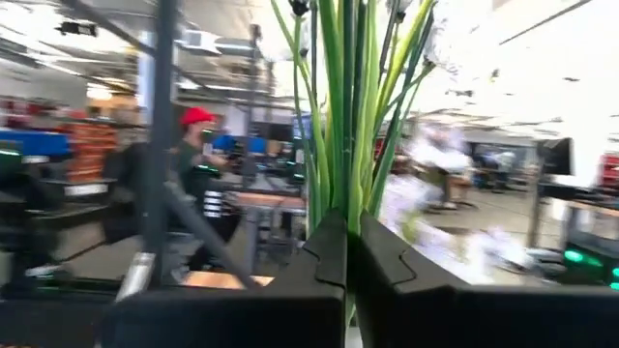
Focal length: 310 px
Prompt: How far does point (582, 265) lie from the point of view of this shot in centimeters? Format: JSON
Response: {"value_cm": 278.5}

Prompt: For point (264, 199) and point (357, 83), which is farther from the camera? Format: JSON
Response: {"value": "point (264, 199)"}

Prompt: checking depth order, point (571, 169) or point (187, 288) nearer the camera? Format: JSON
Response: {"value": "point (187, 288)"}

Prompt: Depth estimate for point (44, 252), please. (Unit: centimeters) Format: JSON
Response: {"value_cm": 57.2}

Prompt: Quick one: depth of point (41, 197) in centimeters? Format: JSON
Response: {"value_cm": 58.3}

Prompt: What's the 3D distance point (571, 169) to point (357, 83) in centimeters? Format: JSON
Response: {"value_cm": 414.1}

